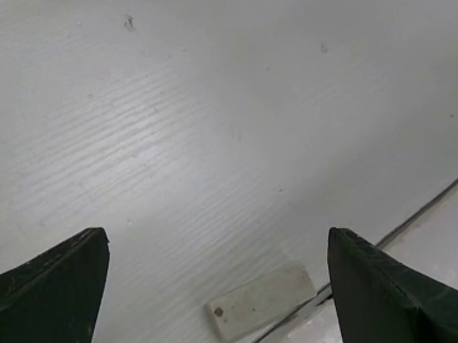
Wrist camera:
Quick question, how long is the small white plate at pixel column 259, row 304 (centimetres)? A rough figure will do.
Measured along its longest side, the small white plate at pixel column 259, row 304 is about 6 centimetres.
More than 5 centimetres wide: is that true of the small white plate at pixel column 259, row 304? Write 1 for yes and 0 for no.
0
